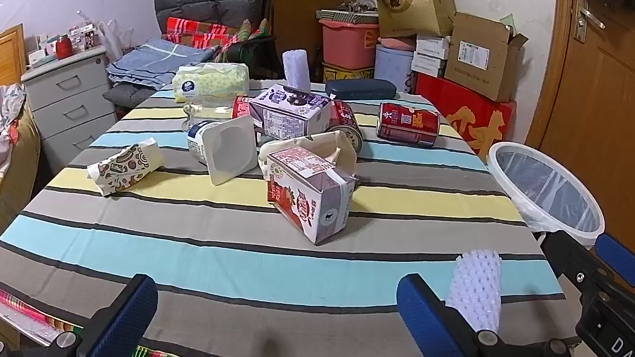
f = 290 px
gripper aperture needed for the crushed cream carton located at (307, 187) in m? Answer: 0.080
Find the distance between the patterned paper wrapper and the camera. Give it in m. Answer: 0.261
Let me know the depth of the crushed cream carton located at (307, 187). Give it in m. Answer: 0.207
